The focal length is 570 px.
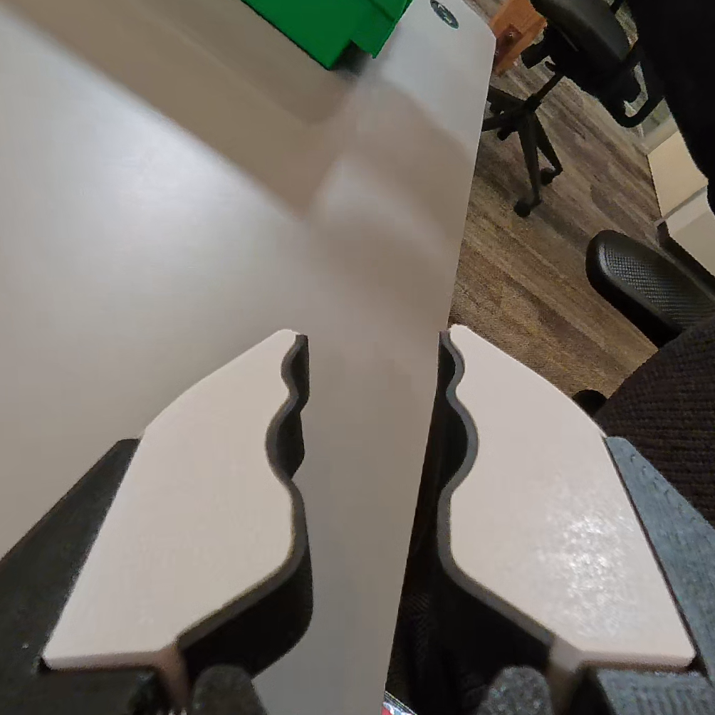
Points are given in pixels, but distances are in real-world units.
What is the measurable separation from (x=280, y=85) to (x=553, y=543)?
32.0 cm

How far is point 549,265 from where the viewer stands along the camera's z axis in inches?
81.96

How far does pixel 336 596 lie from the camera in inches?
7.49

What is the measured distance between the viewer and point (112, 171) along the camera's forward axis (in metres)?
0.23

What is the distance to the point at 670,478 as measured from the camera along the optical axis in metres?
0.27

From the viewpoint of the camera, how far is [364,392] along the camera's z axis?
247 millimetres

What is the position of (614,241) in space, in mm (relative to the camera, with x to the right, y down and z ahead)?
(183, -81, 401)

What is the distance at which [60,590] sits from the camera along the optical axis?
70mm

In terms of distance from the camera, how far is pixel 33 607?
0.07 meters

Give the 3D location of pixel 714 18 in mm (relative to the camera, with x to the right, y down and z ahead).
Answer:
(237, -222, 377)

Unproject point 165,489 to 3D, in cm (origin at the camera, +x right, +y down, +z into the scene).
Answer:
(-2.8, 2.0, 8.4)

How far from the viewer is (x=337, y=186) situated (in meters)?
0.31

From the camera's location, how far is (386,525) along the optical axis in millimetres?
217
